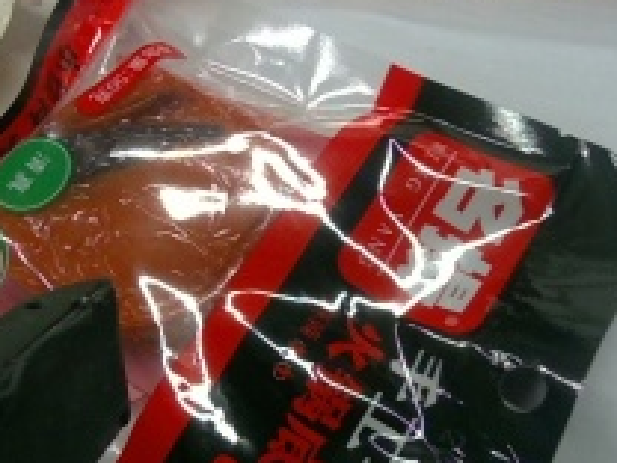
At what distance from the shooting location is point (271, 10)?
0.189 metres

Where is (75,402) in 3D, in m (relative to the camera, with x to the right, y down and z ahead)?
(-0.027, 0.020, 0.078)

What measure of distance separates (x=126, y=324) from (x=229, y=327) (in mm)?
19

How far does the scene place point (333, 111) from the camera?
0.149 meters

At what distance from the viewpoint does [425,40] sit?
17.5 centimetres

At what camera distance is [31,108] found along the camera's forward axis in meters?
0.158

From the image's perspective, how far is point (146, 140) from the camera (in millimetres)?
143

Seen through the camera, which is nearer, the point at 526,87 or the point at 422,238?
the point at 422,238

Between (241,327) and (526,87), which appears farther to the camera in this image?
(526,87)

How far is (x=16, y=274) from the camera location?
0.132m

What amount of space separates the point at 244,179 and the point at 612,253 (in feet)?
0.253

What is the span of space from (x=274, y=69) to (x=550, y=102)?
0.071m

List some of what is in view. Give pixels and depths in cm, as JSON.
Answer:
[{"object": "sauce packet", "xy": [330, 354], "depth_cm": 12.0}]

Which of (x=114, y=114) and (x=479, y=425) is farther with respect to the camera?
(x=114, y=114)

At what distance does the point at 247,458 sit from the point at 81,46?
0.363 feet

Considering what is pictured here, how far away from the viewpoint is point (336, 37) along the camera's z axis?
181 millimetres

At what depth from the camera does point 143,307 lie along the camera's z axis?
0.418 ft

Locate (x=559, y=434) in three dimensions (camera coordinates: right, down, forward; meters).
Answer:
(0.045, 0.036, 0.109)
